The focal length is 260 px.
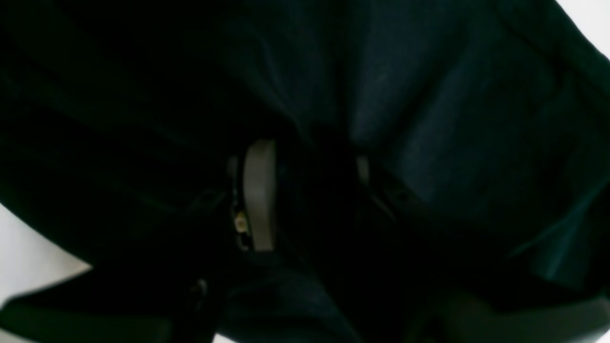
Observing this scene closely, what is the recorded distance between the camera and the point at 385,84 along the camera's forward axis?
3.87 inches

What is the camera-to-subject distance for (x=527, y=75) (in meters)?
0.101

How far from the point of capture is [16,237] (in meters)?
0.158

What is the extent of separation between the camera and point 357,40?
9.4 centimetres

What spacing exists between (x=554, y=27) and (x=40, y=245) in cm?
28.0

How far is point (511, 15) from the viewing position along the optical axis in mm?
95

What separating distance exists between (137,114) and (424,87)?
0.380 feet

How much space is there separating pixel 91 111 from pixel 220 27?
0.066 meters

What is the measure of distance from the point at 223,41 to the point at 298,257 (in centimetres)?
8.9

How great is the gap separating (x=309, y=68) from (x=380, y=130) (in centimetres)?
3.6

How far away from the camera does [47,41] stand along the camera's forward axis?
10.3 centimetres

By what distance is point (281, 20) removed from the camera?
94mm

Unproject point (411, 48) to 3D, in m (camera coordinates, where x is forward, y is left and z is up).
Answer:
(0.096, -0.039, 0.045)

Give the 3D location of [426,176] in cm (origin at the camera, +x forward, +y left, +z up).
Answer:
(11.0, -5.1, -0.2)

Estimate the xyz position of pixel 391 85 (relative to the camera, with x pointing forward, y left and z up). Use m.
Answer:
(0.099, -0.032, 0.033)

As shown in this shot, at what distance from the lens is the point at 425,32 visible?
0.094 metres

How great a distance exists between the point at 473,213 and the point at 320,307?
8.1cm

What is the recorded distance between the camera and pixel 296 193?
4.26 inches
